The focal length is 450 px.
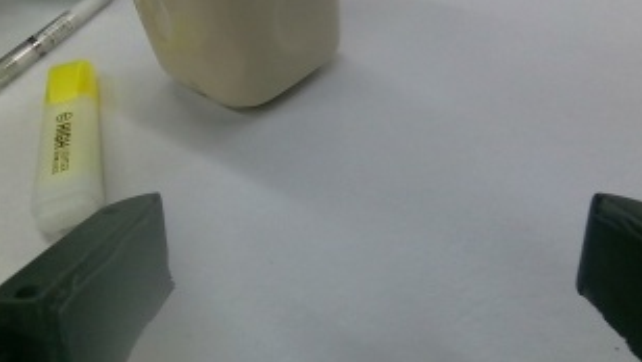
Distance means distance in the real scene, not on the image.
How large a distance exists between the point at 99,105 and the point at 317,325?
0.576ft

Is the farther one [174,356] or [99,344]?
[174,356]

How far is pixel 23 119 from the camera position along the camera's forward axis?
0.24 metres

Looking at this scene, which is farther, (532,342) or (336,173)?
(336,173)

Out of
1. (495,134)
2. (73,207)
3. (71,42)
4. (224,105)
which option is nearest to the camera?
(73,207)

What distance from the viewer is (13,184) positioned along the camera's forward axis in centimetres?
20.4

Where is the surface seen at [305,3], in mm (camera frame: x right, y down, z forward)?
(-7, -80, 204)

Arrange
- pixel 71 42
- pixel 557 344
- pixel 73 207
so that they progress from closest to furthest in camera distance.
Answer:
pixel 557 344 < pixel 73 207 < pixel 71 42

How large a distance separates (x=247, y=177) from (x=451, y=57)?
13.1 centimetres

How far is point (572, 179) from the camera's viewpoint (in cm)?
17.4

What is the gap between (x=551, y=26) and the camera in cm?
25.5

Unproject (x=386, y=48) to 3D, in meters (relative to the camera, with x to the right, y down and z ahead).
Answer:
(0.037, -0.074, 0.254)

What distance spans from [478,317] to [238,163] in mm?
115

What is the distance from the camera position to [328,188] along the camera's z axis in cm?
18.3

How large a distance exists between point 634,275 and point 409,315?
7.4 cm

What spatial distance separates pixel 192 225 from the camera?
17.7cm

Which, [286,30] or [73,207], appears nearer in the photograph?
[73,207]

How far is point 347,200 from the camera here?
0.584 feet

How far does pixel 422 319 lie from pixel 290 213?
0.06 meters

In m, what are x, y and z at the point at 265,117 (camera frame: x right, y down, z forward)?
(-0.027, -0.031, 0.220)

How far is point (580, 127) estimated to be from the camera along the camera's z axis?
194 mm

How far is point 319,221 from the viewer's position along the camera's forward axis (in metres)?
0.17

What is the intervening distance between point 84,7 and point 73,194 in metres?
0.20
